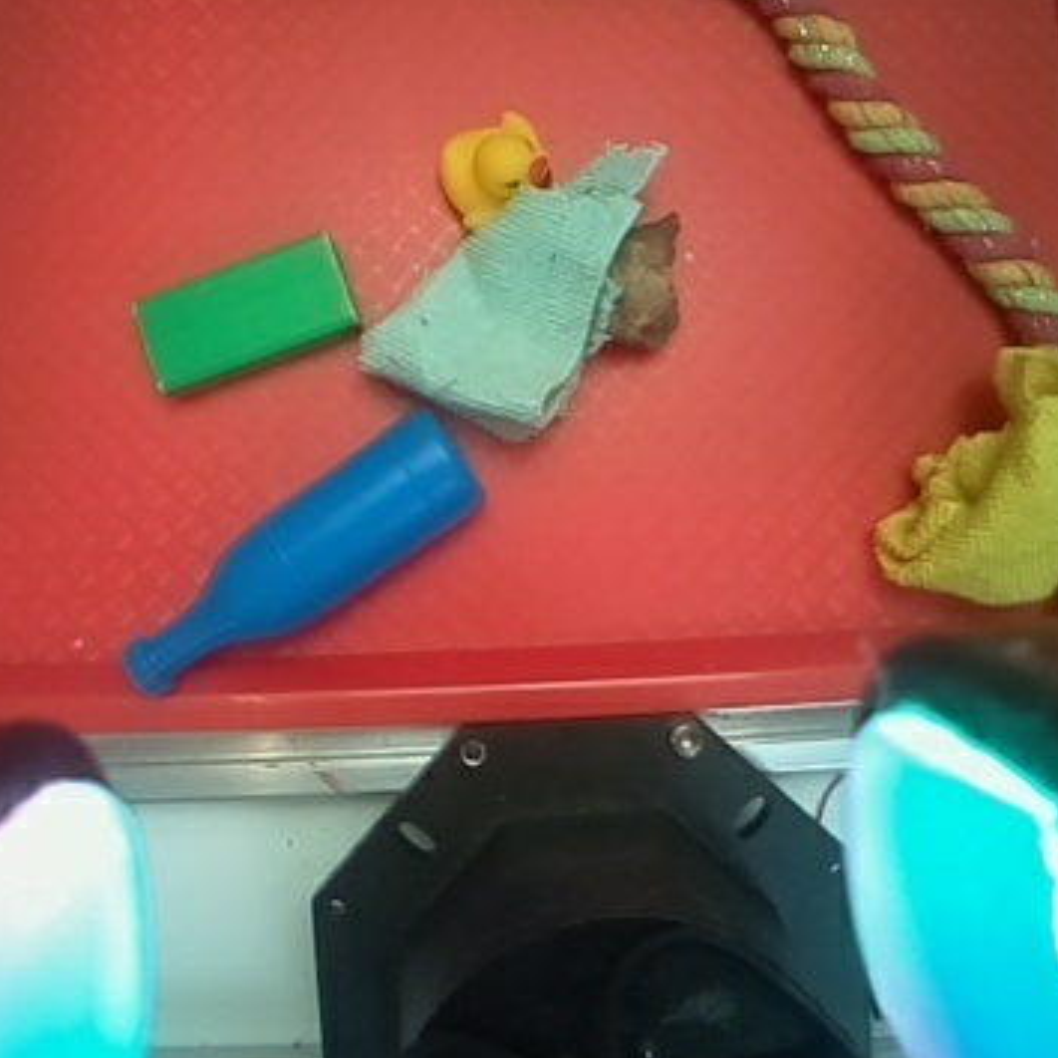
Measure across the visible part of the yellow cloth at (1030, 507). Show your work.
Real span ≈ 6.9 cm
Edges: (1020, 604), (1048, 348)
Apparent span = √((1048 - 1020)² + (604 - 348)²) = 258 px
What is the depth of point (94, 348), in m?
0.295
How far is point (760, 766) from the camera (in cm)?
27.2
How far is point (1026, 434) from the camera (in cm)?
23.7
